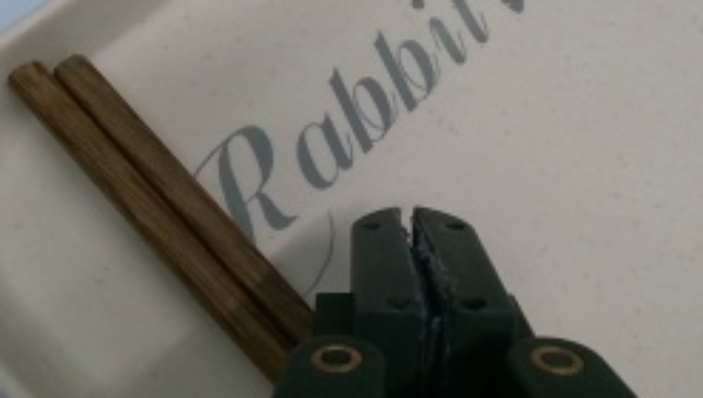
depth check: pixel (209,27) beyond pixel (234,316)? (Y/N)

Y

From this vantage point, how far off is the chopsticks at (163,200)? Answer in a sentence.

The depth of the chopsticks at (163,200) is 11.2 cm.

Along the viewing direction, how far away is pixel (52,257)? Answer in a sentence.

Seen from the camera, pixel (52,257) lies at a depth of 10.8 cm.

